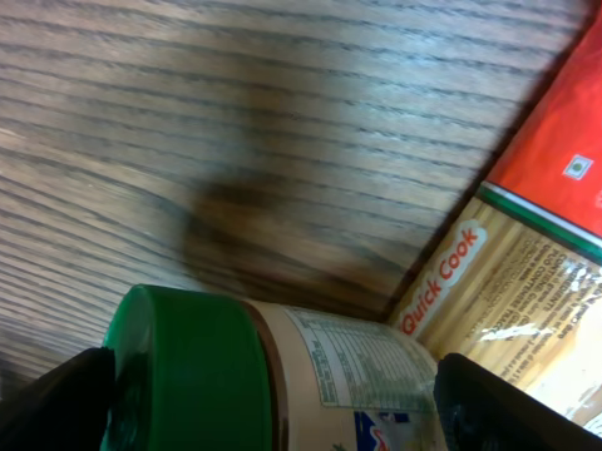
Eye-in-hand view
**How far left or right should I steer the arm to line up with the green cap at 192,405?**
1.5 cm to the left

